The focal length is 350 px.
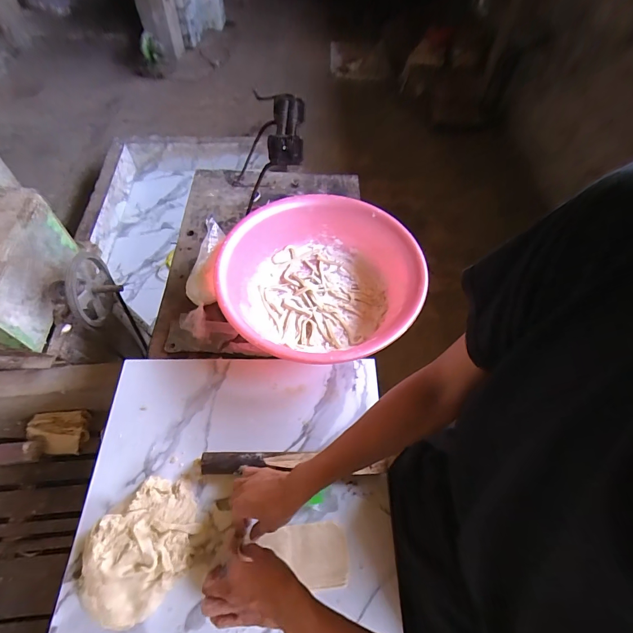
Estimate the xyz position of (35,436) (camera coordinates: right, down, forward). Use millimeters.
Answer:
(-758, 324, 954)

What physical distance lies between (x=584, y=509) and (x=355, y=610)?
0.45m

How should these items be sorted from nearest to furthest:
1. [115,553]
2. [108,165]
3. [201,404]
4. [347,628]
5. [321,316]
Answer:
[347,628] → [115,553] → [201,404] → [321,316] → [108,165]

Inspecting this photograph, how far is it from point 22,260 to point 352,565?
958 mm

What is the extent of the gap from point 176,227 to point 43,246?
1247mm

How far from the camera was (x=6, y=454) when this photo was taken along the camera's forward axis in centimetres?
92.4

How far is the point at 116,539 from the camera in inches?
20.43

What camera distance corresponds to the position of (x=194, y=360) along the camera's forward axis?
28.12 inches

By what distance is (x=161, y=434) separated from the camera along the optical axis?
2.086ft

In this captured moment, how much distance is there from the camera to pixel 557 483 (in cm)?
23.7

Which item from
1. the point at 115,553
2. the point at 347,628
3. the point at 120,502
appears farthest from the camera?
the point at 120,502

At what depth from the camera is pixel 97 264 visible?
1.00m

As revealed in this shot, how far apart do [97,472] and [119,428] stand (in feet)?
0.24

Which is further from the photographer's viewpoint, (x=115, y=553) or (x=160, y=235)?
(x=160, y=235)

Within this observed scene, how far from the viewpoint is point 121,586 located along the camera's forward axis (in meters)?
0.50

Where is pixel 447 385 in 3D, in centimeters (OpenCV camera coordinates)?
(15.6, 8.2, 41.9)

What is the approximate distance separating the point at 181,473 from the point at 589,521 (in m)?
0.57

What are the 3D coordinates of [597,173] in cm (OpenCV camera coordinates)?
(172.4, -87.5, 217.0)

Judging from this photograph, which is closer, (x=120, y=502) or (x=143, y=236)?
(x=120, y=502)

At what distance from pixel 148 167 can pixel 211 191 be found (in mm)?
1658

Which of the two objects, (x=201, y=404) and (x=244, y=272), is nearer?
(x=201, y=404)

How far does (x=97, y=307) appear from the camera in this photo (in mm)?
991

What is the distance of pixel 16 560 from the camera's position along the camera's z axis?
85.2 centimetres
